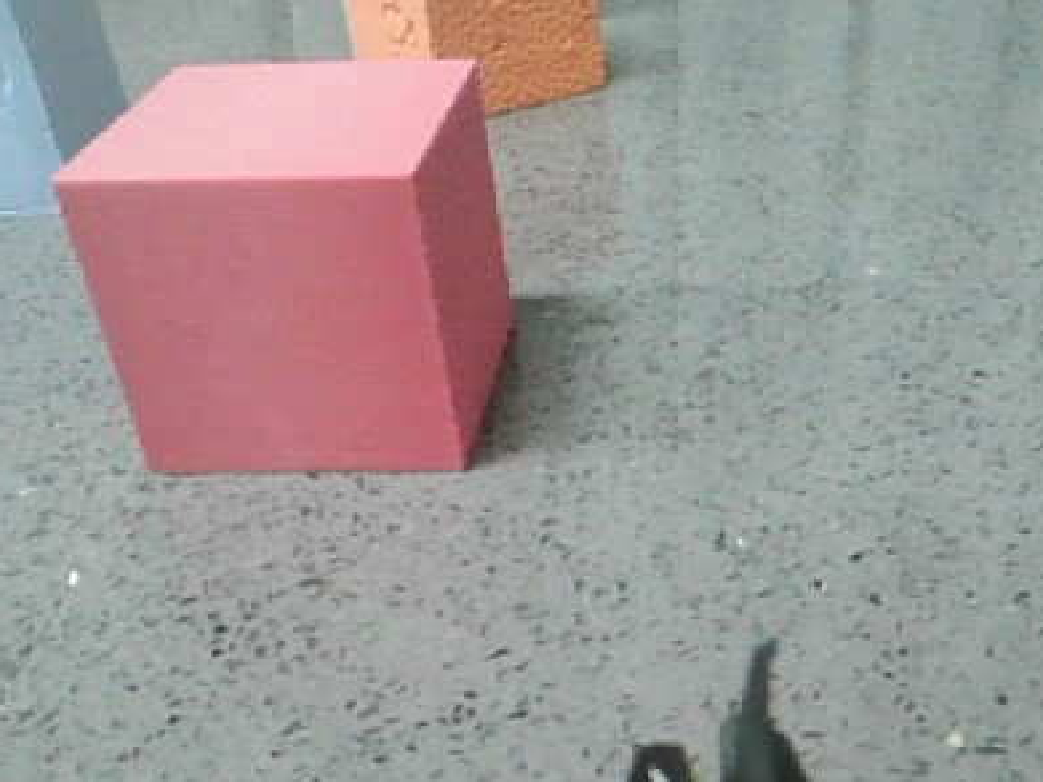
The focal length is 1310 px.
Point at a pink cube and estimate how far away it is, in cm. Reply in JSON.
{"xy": [286, 233], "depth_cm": 22.5}
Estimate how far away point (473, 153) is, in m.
0.26
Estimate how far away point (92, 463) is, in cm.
26.0
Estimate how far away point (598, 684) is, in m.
0.20
